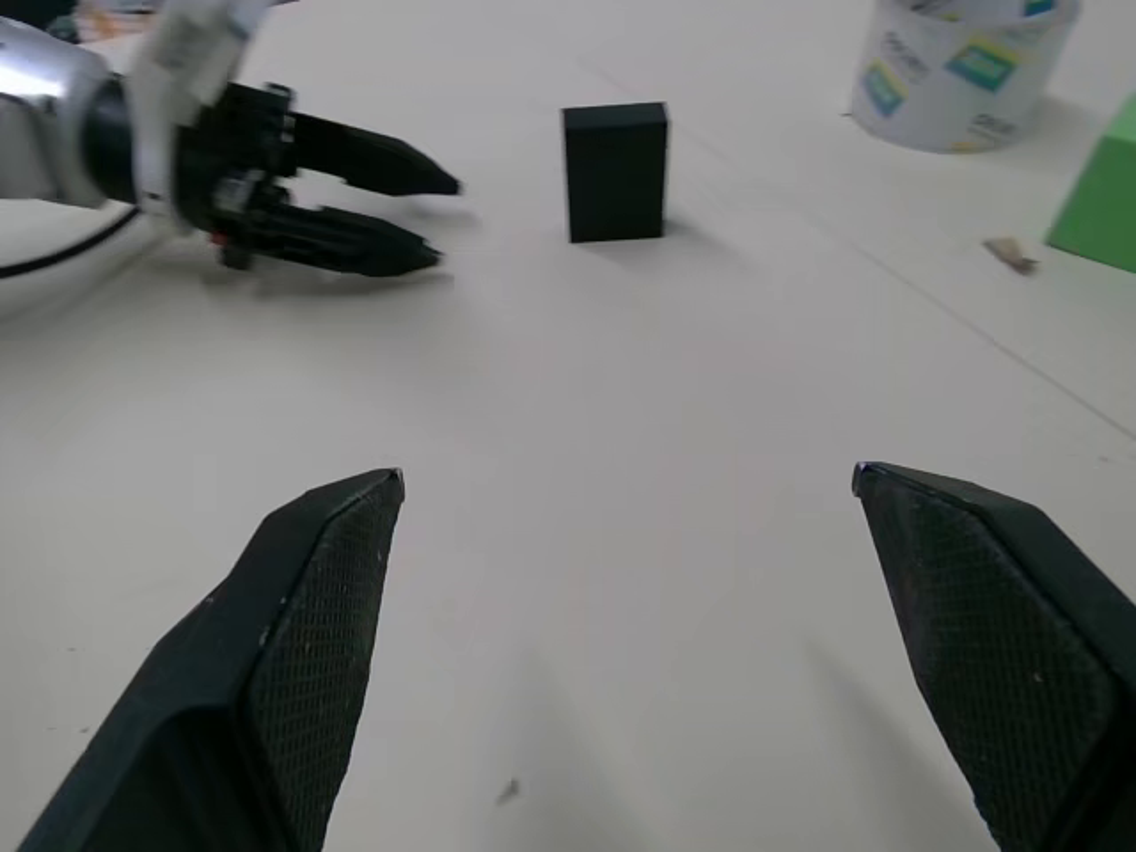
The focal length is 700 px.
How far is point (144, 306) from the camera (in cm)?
30.7
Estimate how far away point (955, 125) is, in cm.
35.7
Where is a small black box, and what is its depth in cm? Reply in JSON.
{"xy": [613, 142], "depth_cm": 29.0}
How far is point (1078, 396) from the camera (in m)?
0.25
